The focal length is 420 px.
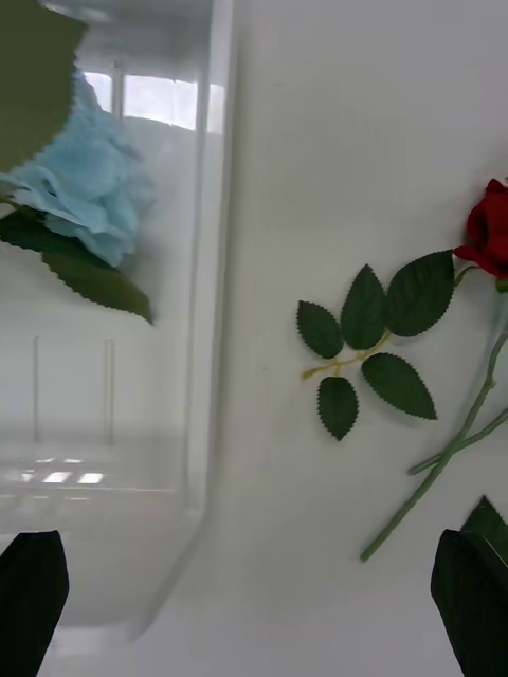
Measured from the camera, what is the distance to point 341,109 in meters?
0.28

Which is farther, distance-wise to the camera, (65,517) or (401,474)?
(401,474)

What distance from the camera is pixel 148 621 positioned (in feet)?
0.67

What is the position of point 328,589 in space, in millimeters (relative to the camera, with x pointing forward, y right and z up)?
(327, 61, -200)

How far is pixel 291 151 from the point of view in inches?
11.24

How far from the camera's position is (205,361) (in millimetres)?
257

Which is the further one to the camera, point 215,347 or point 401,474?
point 401,474

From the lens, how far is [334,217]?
0.29 m

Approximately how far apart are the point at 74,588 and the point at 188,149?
0.873 feet

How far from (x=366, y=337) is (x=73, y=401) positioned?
0.689 feet

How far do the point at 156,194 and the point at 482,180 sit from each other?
0.763 ft

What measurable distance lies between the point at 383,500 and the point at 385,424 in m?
0.06

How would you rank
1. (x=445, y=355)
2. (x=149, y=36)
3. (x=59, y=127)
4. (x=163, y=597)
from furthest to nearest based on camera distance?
(x=445, y=355) > (x=149, y=36) > (x=163, y=597) > (x=59, y=127)

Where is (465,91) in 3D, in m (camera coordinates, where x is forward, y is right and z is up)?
(0.290, 0.151, 0.175)

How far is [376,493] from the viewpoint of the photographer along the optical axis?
32.1 centimetres

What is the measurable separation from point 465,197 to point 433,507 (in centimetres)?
23.8

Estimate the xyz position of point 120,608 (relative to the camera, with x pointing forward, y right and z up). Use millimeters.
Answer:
(200, -64, -132)

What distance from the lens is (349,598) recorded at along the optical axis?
0.33 m

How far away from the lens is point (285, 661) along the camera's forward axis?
33.2 centimetres

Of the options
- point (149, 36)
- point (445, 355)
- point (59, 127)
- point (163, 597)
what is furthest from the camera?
point (445, 355)

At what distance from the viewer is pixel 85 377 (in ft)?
0.93

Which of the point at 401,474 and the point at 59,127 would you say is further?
the point at 401,474

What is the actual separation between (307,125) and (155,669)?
1.398 ft
